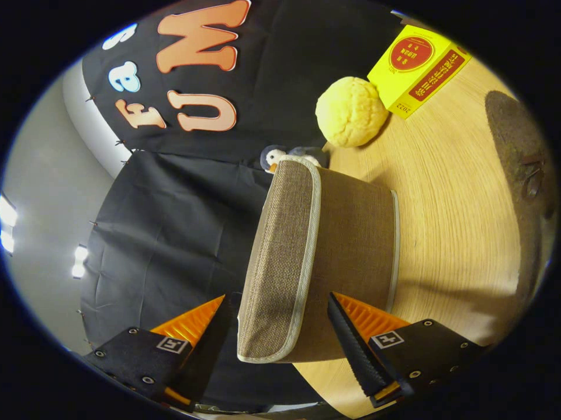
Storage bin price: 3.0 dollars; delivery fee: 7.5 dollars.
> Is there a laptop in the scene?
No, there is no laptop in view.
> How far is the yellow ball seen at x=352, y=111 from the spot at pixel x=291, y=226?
256 mm.
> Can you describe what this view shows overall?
A gripper with black and orange fingers is positioned around a brown fabric box on a wood-grain surface. Nearby are a round yellow object, a yellow and red box, and what looks like a penguin toy. Dark fabric hangs behind them, with colorful letters attached to it.
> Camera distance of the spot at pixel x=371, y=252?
195 mm.
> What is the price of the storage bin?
The storage bin costs 3.0 dollars.
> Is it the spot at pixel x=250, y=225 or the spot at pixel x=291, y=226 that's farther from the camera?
The spot at pixel x=250, y=225.
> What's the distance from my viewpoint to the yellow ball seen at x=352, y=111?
267 mm.
